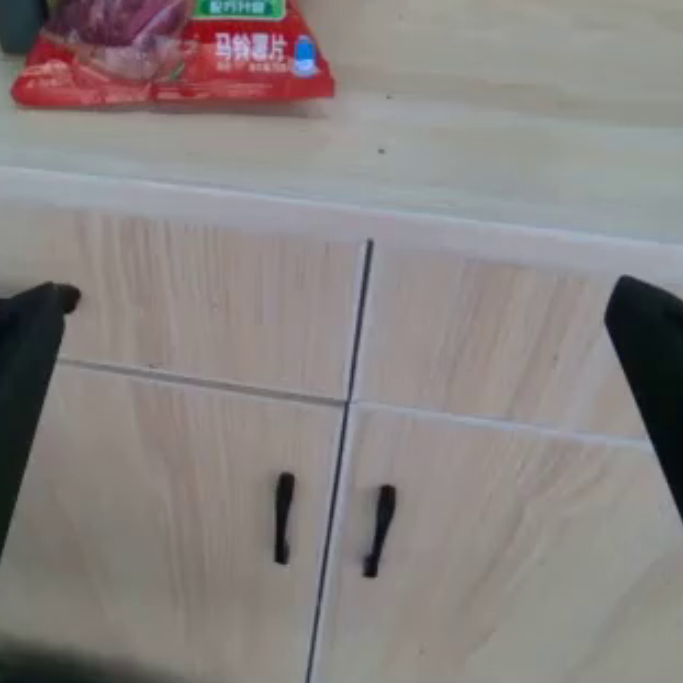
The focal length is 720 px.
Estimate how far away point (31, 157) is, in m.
0.371
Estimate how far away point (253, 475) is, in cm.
56.1
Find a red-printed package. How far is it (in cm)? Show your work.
Position in the image: (174, 27)
Edge pixels: (47, 24), (301, 16)
Span in the image = sqrt((301 - 47)^2 + (24 - 16)^2) = 254 px
Real span: about 13.9 cm
Distance from the camera = focal length * real span / span in the image = 720 * 13.9 / 254 = 39.4 cm
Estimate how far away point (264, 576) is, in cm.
72.4
